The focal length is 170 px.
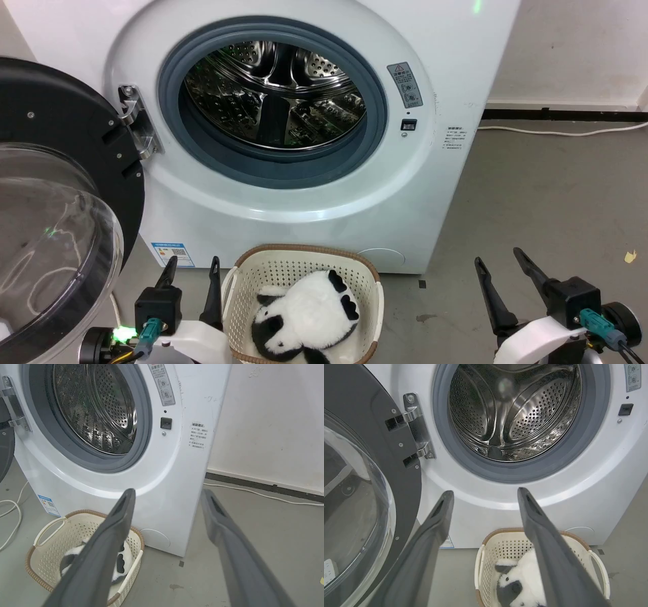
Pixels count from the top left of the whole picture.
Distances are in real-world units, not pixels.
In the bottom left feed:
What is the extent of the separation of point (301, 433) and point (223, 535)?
0.888 m

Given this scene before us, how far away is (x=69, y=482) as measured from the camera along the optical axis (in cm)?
52.6

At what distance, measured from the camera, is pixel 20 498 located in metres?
0.817

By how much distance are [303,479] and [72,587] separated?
41.59 inches

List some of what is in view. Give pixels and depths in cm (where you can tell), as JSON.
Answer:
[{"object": "basket", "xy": [49, 541], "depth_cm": 50.5}, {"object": "white cable", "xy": [20, 516]}]

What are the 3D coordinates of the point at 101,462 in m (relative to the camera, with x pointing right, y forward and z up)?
(-0.178, 0.482, 0.068)

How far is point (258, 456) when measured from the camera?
2.664 feet

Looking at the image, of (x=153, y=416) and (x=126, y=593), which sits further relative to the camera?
(x=126, y=593)

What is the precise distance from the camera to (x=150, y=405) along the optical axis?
324mm

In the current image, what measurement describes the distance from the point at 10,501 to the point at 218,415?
1.010 m

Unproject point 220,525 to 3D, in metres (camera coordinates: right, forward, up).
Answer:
(0.029, 0.082, -0.020)

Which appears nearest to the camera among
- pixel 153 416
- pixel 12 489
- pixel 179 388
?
pixel 179 388

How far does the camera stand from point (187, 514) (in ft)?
1.428

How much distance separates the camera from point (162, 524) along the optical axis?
0.498m

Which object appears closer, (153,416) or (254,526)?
(153,416)

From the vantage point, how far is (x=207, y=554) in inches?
24.51

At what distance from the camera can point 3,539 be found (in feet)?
2.111

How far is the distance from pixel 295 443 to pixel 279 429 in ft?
0.333
